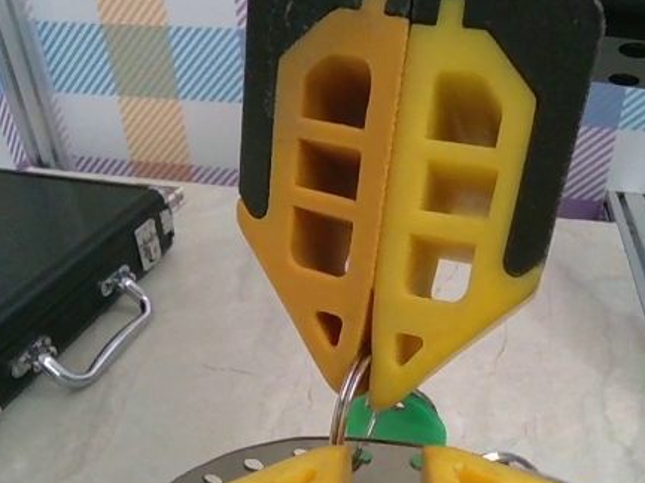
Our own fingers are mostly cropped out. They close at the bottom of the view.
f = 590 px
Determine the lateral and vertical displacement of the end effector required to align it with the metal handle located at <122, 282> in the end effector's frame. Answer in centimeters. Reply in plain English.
The in-plane displacement from the gripper axis to the metal handle located at <122, 282> amounts to 20.8 cm to the left and 15.2 cm down.
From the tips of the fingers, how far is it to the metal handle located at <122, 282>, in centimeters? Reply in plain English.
The Euclidean distance from the gripper fingertips to the metal handle located at <122, 282> is 43.2 cm.
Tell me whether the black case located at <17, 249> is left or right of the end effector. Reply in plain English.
With the gripper as reference, the black case located at <17, 249> sits to the left.
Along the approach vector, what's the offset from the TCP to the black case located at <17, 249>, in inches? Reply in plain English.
Looking down the gripper's axis, the fingertips are behind the black case located at <17, 249> by 13.0 in.
